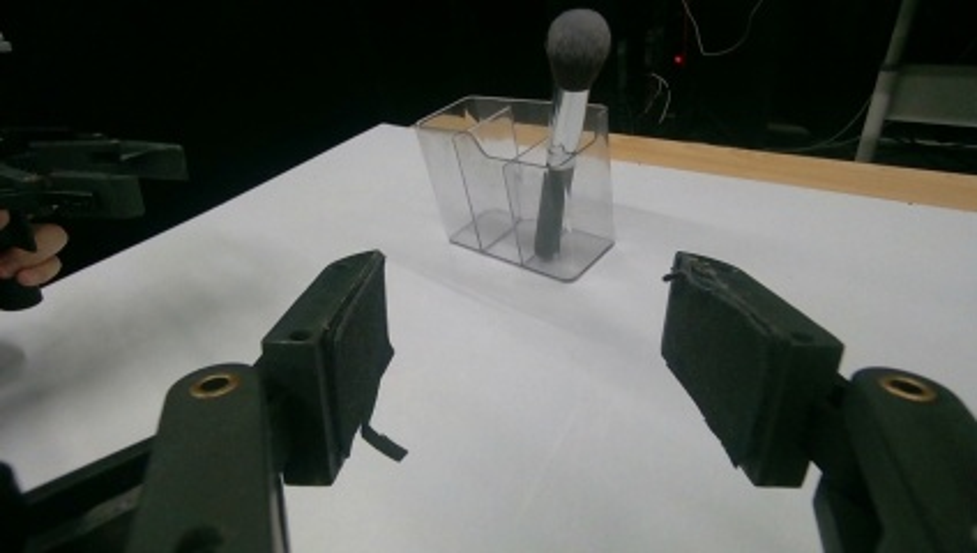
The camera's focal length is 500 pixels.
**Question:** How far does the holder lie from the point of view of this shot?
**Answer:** ~0.326 m

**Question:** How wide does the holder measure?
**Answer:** ~0.131 m

